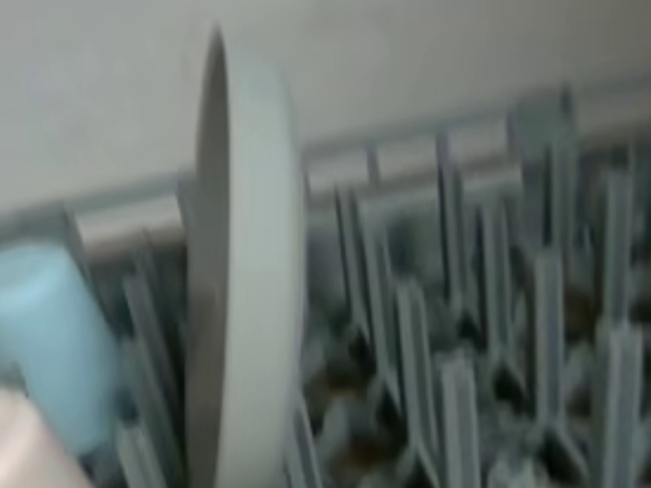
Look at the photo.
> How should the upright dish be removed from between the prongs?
Grip the rim and lift straight up.
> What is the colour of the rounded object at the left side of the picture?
The object is light blue.
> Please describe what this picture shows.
The picture is a blurry close view of a pale, round-edged dish standing upright in a grey rack with many upright prongs, with a light blue object to its left.
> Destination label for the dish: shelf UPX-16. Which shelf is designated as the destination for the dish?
Shelf UPX-16.
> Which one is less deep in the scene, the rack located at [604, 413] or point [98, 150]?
That would be the rack located at [604, 413].
